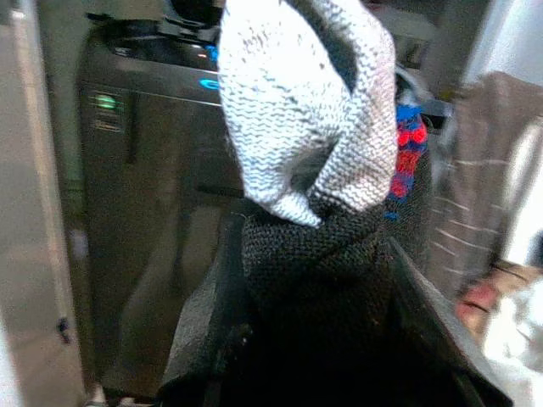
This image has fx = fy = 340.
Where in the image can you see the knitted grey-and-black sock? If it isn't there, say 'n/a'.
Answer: 310,145
